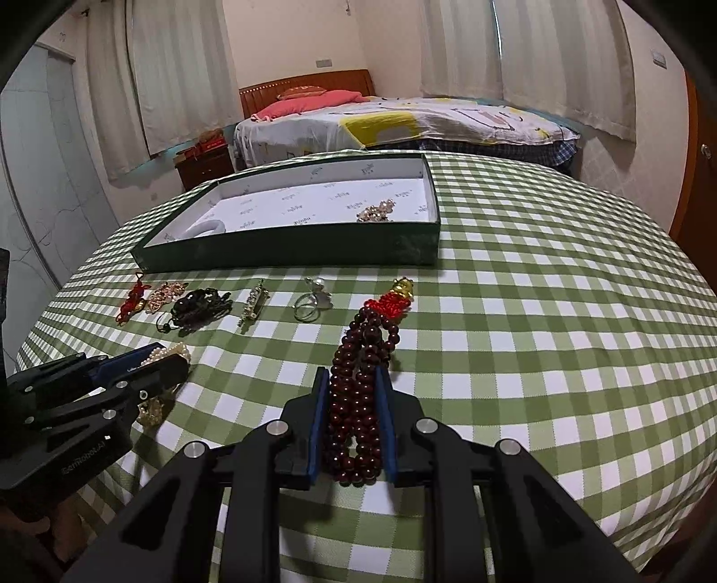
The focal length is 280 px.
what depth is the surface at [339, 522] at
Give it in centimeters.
8.2
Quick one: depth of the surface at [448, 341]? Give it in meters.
0.143
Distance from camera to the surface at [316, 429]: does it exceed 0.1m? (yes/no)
no
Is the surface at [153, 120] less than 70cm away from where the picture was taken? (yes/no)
no
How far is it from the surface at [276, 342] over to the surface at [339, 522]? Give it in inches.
4.2
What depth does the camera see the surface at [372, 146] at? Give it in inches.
23.4
